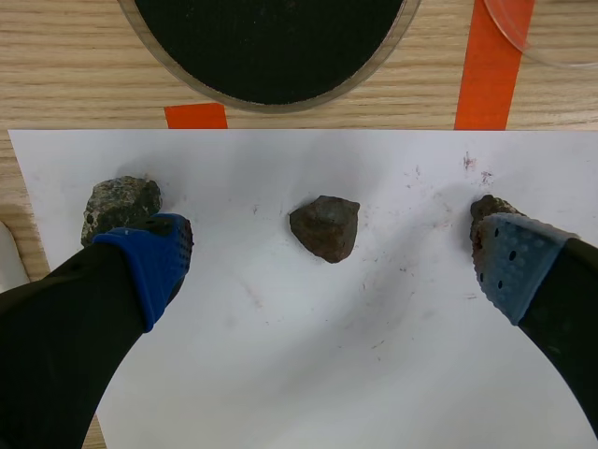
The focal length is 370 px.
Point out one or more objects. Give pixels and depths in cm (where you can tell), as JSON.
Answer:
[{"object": "white paper", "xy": [308, 375], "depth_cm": 17.9}, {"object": "grey rock", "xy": [120, 202], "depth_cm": 11.8}, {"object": "brown rock", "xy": [324, 227], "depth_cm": 12.6}, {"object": "black-filled dish", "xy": [272, 48], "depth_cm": 11.6}, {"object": "dark rock", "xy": [491, 207]}]

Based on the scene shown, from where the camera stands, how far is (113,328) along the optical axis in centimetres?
8.3

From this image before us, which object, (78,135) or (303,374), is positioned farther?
(303,374)

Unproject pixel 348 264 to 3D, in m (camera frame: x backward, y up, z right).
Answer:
(-0.154, -0.014, 0.020)

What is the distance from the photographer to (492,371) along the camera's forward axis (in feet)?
0.61

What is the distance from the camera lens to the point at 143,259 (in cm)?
9.0

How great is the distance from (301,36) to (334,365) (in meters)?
0.14

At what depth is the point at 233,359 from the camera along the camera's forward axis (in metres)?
0.17

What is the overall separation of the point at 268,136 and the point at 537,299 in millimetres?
95

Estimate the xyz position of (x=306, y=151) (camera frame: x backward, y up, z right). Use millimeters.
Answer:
(-133, 29, 2)

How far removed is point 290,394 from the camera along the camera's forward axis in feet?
0.60

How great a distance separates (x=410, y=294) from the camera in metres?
0.16

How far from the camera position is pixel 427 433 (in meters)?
0.20

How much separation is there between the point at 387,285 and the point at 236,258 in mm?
66

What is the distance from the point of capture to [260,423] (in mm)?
190

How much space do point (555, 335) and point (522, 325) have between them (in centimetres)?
1.0

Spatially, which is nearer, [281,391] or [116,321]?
[116,321]

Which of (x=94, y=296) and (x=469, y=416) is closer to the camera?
(x=94, y=296)
